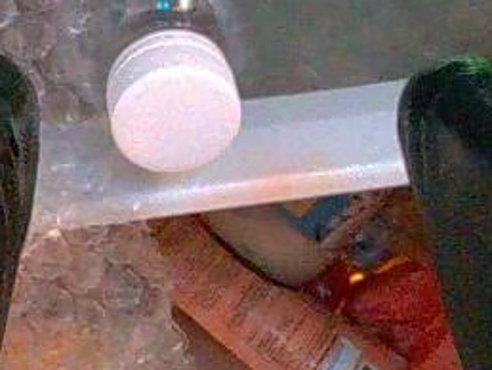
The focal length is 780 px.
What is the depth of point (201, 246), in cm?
36.6
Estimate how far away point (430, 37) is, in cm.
27.6
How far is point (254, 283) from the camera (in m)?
0.37
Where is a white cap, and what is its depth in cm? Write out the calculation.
Position in the image: (170, 92)
Opposite edges: (173, 29), (173, 170)
Apparent span = 170 − 29 = 141 px
True span ≈ 3.1 cm
Distance from the camera = focal length × true span ÷ apparent span = 780 × 3.1 ÷ 141 = 17.1 cm
